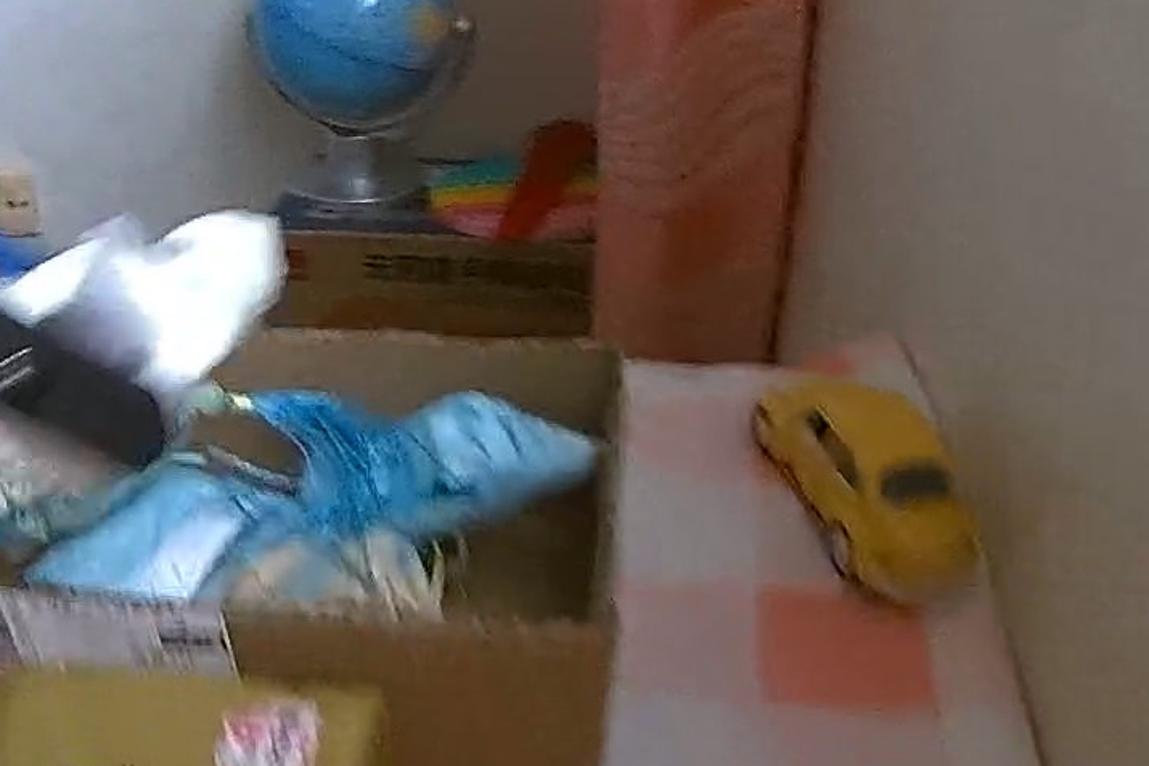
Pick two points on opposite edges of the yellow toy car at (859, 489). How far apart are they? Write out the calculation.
Real size ~ 5.0 cm
Edge pixels: (816, 517), (939, 439)
Size in pixels = sqrt((939 - 816)**2 + (517 - 439)**2) = 146 px
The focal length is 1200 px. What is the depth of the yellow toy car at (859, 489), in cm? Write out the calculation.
Depth = focal length * real size / size in pixels = 1200 * 5.0 / 146 = 41.1 cm
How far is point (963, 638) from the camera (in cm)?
36.5
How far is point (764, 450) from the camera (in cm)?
44.6
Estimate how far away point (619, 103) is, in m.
0.814
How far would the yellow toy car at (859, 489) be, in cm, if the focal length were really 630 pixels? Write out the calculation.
Depth = focal length * real size / size in pixels = 630 * 5.0 / 146 = 21.6 cm
